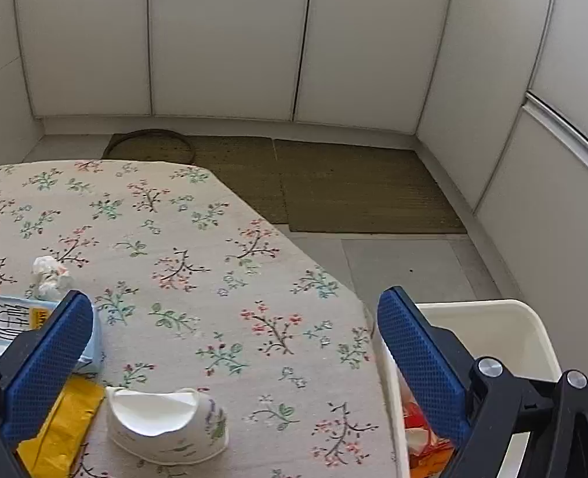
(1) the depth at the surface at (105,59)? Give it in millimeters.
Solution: 755
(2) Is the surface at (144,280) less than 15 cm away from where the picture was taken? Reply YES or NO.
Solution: NO
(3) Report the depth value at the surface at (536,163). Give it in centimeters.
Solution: 57.7
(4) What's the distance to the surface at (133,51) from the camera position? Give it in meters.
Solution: 0.756
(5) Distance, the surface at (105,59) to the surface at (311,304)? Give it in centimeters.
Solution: 84.1
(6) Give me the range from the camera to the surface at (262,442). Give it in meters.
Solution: 0.236
